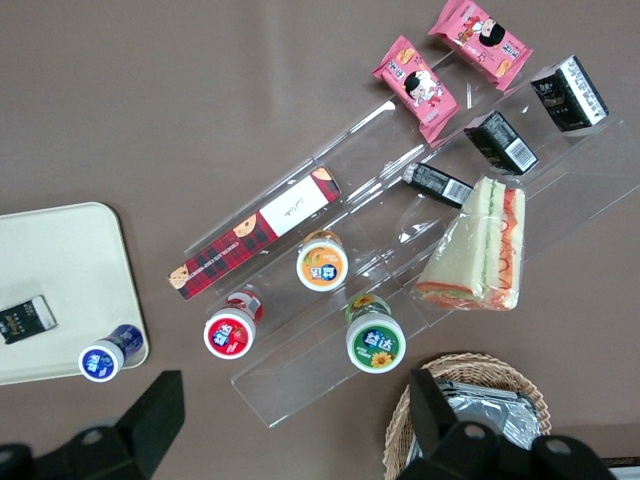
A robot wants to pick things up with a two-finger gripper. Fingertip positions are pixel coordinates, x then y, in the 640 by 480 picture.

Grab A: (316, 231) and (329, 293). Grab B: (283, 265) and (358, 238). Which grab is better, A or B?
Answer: B

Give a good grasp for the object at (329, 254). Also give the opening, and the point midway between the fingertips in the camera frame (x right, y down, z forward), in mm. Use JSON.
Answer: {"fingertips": [[290, 266], [355, 259]], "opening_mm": 72, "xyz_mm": [-2, 25, 433]}

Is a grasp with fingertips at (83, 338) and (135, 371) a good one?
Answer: Yes

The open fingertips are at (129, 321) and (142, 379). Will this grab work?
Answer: No

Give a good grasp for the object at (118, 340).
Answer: [[92, 334], [129, 372]]

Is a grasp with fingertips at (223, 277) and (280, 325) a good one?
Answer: No

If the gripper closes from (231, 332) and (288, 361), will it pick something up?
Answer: No

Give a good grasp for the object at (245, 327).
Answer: [[206, 308], [262, 341]]

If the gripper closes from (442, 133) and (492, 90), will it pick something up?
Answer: No

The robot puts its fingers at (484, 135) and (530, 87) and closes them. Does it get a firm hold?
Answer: No

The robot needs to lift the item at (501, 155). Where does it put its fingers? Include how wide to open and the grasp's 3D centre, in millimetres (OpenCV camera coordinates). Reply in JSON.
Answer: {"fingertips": [[476, 161], [518, 130]], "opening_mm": 57, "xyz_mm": [197, -108, 437]}

